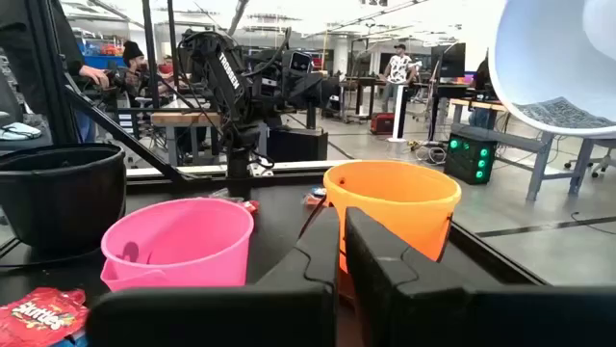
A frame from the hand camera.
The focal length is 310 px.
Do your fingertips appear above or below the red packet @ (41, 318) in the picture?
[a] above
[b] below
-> a
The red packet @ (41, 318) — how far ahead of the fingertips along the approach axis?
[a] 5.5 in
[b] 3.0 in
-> a
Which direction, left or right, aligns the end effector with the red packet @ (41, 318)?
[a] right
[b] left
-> b
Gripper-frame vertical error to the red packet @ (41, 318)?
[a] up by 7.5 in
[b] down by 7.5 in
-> b
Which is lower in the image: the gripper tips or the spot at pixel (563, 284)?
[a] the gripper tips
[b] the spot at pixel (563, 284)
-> b
